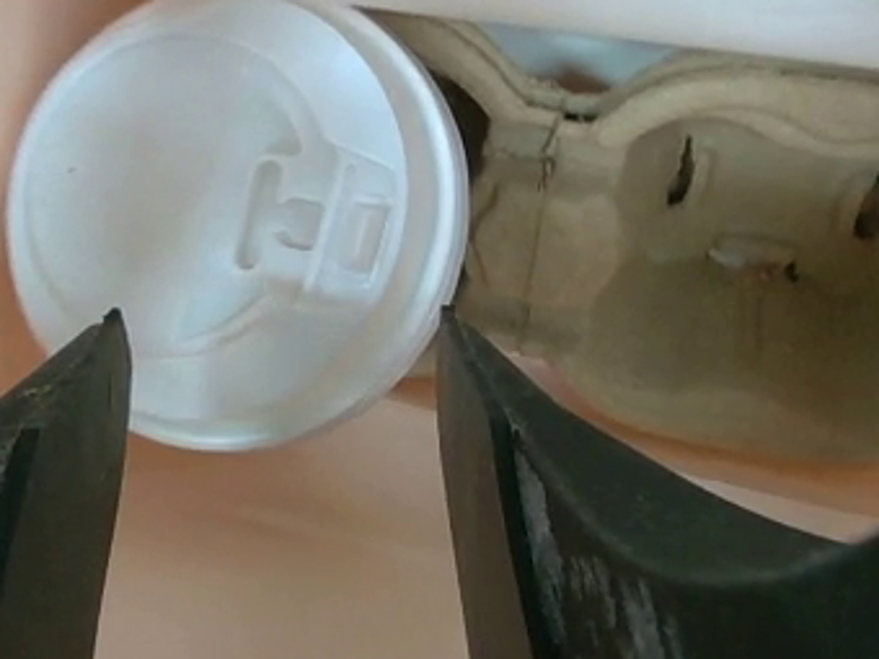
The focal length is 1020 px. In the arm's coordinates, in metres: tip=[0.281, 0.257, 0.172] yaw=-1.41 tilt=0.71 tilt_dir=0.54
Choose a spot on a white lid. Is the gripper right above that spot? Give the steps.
White lid: at (244, 179)
Going straight down, the gripper lands at: (335, 298)
Gap right in the picture: about -0.018 m
Gap up in the picture: about 0.019 m
Picture right, in the arm's axes = (cos(yaw), sin(yaw)) = (cos(-1.41), sin(-1.41)) = (0.160, -0.987)
Picture up, in the arm's axes = (-sin(yaw), cos(yaw)) = (0.987, 0.160)
Move = gap right * picture right + gap up * picture up = -0.018 * (0.160, -0.987) + 0.019 * (0.987, 0.160) = (0.016, 0.021) m
New position = tip + move = (0.281, 0.257) + (0.016, 0.021) = (0.297, 0.278) m
Distance to move = sqrt(0.016^2 + 0.021^2) = 0.026 m
Lined up (within 0.02 m)? 0.026 >= 0.02, so no
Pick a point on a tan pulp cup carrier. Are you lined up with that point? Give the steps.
Tan pulp cup carrier: at (766, 257)
Going straight down, the gripper lands at: (335, 298)
Gap right in the picture: about 0.081 m
Gap up in the picture: about -0.017 m, ignoring height (the point only appears above the landing spot because of the viewpoint)
Picture right, in the arm's axes = (cos(yaw), sin(yaw)) = (cos(-1.41), sin(-1.41)) = (0.160, -0.987)
Picture up, in the arm's axes = (-sin(yaw), cos(yaw)) = (0.987, 0.160)
Move = gap right * picture right + gap up * picture up = 0.081 * (0.160, -0.987) + (-0.017) * (0.987, 0.160) = (-0.004, -0.083) m
New position = tip + move = (0.281, 0.257) + (-0.004, -0.083) = (0.277, 0.174) m
Distance to move = sqrt((-0.004)^2 + (-0.083)^2) = 0.083 m
Lined up (within 0.02 m)? 0.083 >= 0.02, so no
